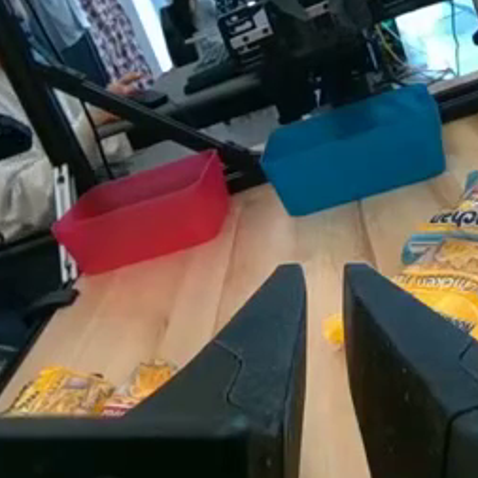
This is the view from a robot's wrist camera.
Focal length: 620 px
Can you estimate how wide the blue tray at (341, 157) actually is?
Answer: 9.8 cm
What's the physical length of the blue tray at (341, 157)?
Answer: 17.3 cm
How much is the distance from the red tray at (152, 214) to the blue tray at (341, 157)?
Answer: 20.9 cm
